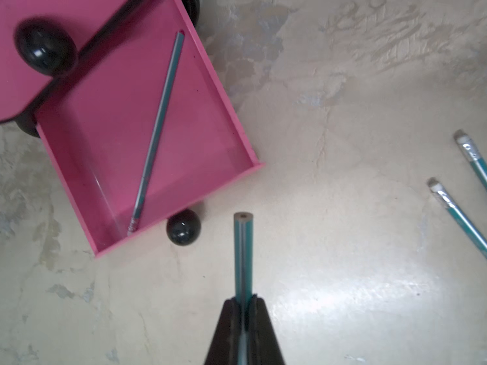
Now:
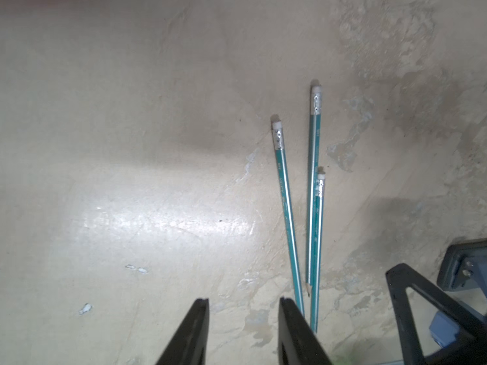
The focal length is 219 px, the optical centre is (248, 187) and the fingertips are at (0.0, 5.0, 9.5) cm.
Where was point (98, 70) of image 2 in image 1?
[284, 211]
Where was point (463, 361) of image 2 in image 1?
out of view
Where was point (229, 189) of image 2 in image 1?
[413, 261]
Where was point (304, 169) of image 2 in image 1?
out of view
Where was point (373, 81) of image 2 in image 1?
out of view
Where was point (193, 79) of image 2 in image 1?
[344, 187]
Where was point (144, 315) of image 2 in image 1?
out of view
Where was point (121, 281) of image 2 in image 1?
out of view
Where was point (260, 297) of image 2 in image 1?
out of view
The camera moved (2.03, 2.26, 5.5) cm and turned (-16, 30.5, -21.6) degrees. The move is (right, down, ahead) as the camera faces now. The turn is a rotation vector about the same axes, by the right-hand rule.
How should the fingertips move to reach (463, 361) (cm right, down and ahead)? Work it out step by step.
Match in image 1: out of view, so can't triangulate
Depth by eye ≈ 15.1 cm
Right of the camera ≈ 15.0 cm
Down from the camera ≈ 11.3 cm
From the fingertips = (right, down, depth) − fingertips = (15.0, 11.3, 15.1) − (0.0, 5.0, 9.5) = (15.0, 6.3, 5.6) cm
Between the fingers? no
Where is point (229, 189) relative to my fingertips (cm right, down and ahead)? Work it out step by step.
Match in image 1: (413, 261)
Lens distortion: small, but non-square pixels can throw off triangulation
Depth by eye ≈ 16.6 cm
Right of the camera = (x − centre x) × depth ÷ focal length = (229 − 248) × 16.6 ÷ 219 = -1.4 cm
Down from the camera = (y − centre y) × depth ÷ focal length = (189 − 187) × 16.6 ÷ 219 = 0.2 cm
From the fingertips = (right, down, depth) − fingertips = (-1.4, 0.2, 16.6) − (0.0, 5.0, 9.5) = (-1.4, -4.8, 7.1) cm
Between the fingers? no
